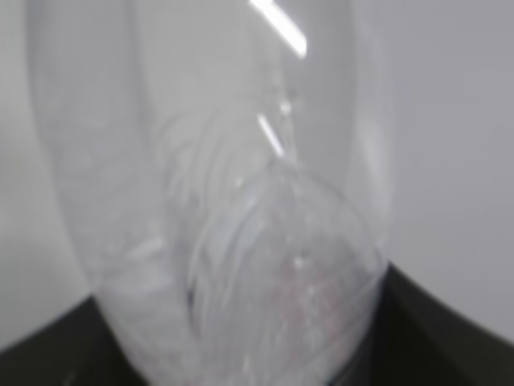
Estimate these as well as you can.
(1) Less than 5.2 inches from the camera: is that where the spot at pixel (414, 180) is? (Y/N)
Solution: N
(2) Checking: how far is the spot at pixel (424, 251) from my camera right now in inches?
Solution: ~11.3 inches
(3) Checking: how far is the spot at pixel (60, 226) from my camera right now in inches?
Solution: ~10.1 inches
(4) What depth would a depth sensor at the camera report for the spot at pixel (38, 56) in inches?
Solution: ~8.5 inches
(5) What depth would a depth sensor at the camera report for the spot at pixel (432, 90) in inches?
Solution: ~11.2 inches
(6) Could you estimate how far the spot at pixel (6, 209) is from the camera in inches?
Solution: ~8.6 inches
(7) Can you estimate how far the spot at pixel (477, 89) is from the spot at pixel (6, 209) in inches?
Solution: ~12.3 inches
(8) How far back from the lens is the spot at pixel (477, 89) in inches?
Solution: ~11.1 inches
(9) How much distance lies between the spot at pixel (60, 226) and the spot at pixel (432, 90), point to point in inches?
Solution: ~10.7 inches
